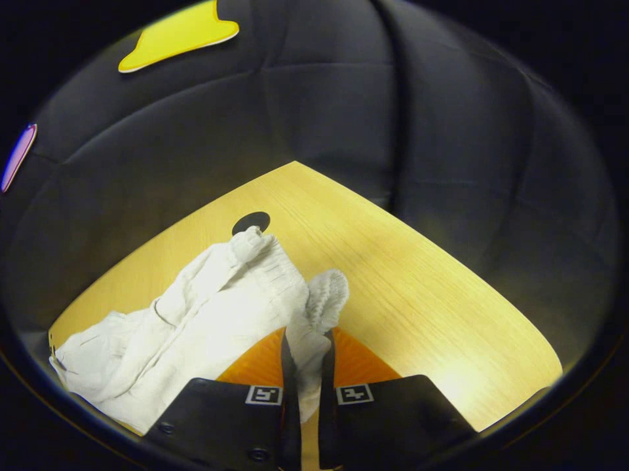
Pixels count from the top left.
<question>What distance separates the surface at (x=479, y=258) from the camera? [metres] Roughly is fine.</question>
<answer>Its depth is about 0.43 m.</answer>
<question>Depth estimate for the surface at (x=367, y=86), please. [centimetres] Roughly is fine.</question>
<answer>31 cm or so.</answer>
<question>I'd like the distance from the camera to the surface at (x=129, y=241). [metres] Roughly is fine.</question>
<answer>Approximately 0.28 m.</answer>
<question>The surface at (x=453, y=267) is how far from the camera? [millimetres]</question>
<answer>About 146 mm from the camera.</answer>
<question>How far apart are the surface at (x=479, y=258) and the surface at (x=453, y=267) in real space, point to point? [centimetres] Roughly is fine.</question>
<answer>Looks like 44 cm.</answer>
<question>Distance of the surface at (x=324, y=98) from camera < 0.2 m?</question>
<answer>no</answer>
